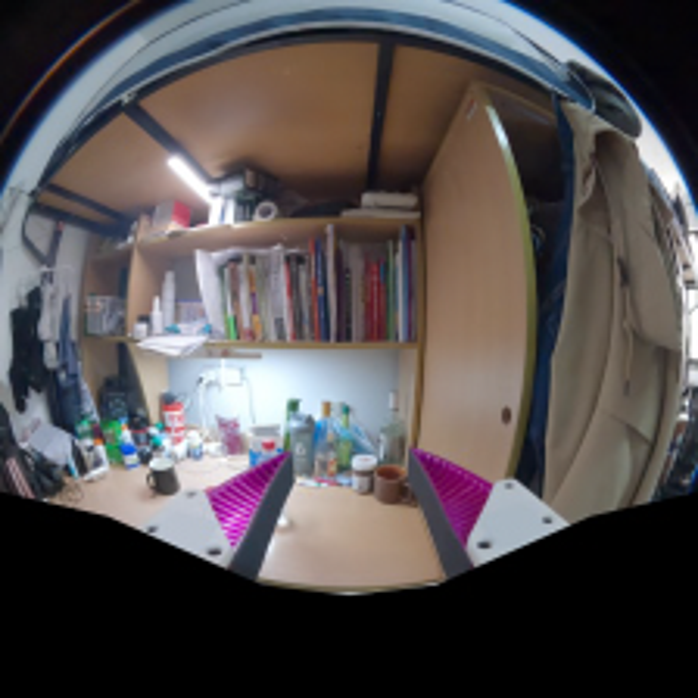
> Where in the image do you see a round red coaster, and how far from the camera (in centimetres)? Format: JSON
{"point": null, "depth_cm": null}
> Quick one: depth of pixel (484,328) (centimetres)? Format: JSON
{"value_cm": 40.8}
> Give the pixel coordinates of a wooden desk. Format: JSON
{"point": [338, 537]}
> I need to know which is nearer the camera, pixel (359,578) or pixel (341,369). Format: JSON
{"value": "pixel (359,578)"}
